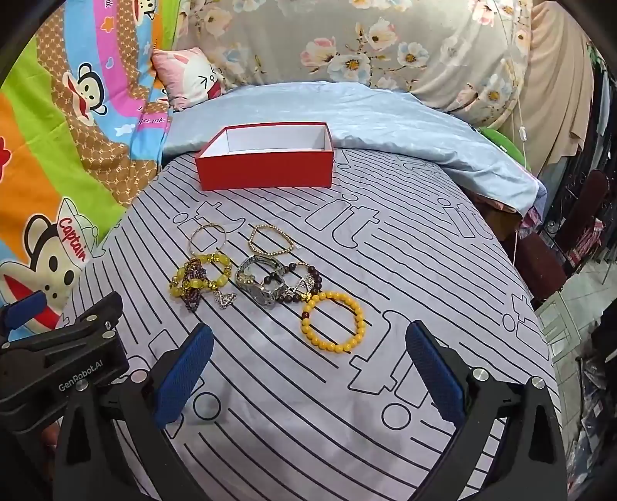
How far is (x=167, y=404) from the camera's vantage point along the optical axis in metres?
0.06

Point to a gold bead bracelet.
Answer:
(270, 240)

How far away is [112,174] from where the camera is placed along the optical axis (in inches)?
15.40

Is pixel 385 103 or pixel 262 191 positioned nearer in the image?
pixel 262 191

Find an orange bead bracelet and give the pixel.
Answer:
(332, 322)

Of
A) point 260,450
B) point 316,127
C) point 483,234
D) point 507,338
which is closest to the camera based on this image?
point 260,450

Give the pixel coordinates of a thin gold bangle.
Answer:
(207, 239)

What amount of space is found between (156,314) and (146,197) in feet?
0.92

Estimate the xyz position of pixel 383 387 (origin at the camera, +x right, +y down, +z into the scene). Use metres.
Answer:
(0.063, 0.111, 0.179)

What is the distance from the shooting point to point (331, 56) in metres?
0.87

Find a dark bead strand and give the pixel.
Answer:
[192, 299]

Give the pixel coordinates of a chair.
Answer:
(579, 216)

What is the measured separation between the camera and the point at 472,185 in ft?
1.65

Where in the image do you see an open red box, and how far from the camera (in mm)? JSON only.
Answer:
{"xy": [266, 170], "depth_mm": 361}

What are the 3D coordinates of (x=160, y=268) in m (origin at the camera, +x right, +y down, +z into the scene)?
(-0.190, 0.011, 0.263)

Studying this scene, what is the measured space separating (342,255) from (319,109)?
62.3 centimetres

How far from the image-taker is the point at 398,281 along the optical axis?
0.850ft

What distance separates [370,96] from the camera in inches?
35.15

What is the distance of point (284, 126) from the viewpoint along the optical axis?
18.38 inches

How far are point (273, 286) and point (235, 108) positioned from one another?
742mm

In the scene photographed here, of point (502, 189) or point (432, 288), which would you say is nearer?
point (432, 288)

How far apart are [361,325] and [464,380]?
159mm

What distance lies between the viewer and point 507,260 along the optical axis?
285mm
